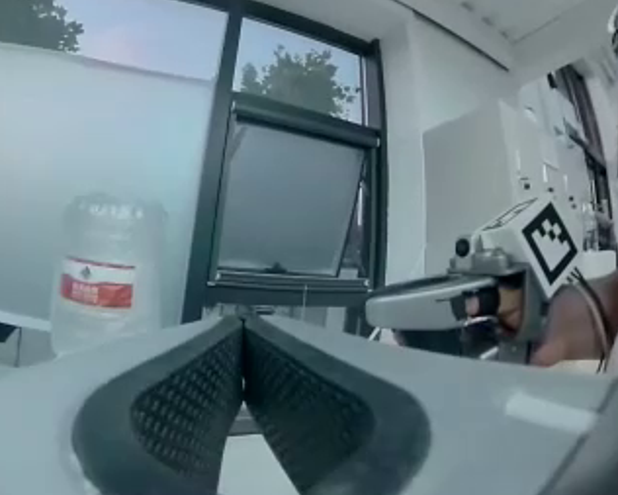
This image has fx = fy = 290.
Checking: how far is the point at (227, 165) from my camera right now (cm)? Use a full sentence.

The distance from the camera to the point at (227, 165) is 122.1cm.

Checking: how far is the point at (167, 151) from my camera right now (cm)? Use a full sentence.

The distance from the camera to the point at (167, 151) is 112.2cm.

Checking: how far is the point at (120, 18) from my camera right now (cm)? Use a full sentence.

The distance from the camera to the point at (120, 18) is 96.9cm.

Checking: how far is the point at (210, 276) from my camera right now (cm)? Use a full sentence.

The distance from the camera to the point at (210, 276) is 119.0cm.

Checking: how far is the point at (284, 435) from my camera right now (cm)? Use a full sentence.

The distance from the camera to the point at (284, 435) is 9.5cm.

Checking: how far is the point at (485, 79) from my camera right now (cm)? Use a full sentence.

The distance from the camera to the point at (485, 79) is 178.2cm.

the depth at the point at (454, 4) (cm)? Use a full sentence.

The range from the camera to the point at (454, 4) is 152.2cm.

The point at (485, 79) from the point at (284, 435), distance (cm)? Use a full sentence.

A string stretched from the point at (485, 79) to the point at (284, 435) would measure 242.6cm.

